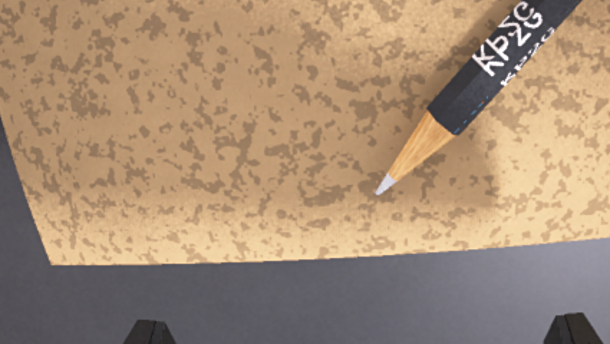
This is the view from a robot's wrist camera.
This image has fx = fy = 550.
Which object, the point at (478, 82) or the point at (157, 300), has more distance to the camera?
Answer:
the point at (157, 300)
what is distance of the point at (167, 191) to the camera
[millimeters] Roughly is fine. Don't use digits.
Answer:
one hundred forty-five millimetres
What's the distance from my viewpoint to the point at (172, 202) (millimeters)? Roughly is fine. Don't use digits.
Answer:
one hundred forty-six millimetres
